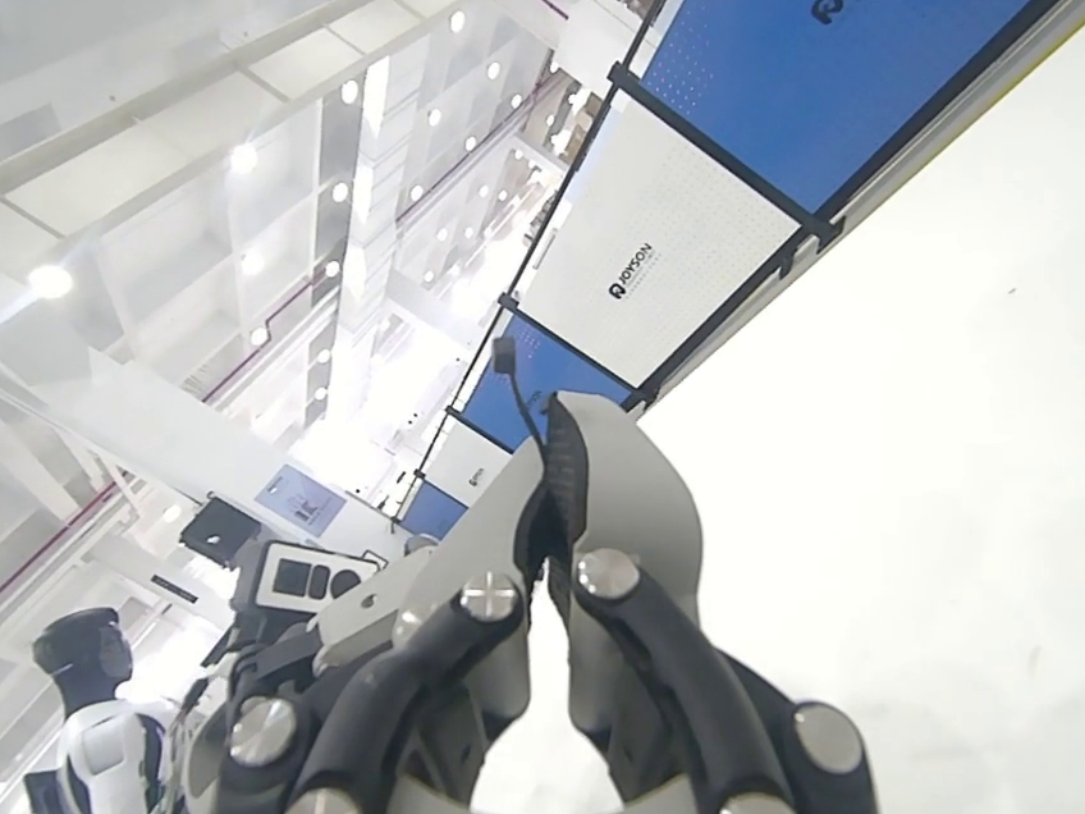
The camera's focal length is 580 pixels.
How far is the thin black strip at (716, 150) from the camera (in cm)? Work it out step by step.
Real span ≈ 104.0 cm
Edge pixels: (612, 72), (823, 230)
Apparent span = sqrt((823 - 612)^2 + (230 - 72)^2) = 264 px
Distance = focal length * real span / apparent span = 580 * 104.0 / 264 = 228.5 cm
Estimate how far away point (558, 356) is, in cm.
334.0
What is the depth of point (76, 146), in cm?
550.6
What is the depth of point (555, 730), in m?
0.421
